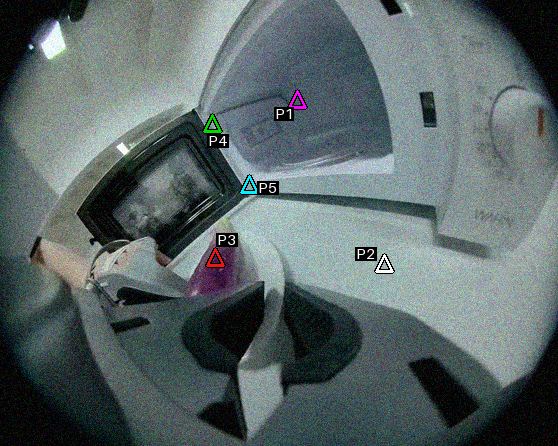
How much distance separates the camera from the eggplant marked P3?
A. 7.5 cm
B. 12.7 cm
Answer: B
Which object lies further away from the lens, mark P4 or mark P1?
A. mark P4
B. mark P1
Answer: B
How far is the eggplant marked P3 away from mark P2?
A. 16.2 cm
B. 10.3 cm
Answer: A
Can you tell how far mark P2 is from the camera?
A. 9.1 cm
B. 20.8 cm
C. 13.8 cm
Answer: A
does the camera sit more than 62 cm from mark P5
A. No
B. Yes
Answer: A
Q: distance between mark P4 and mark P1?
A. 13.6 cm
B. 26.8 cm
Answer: B
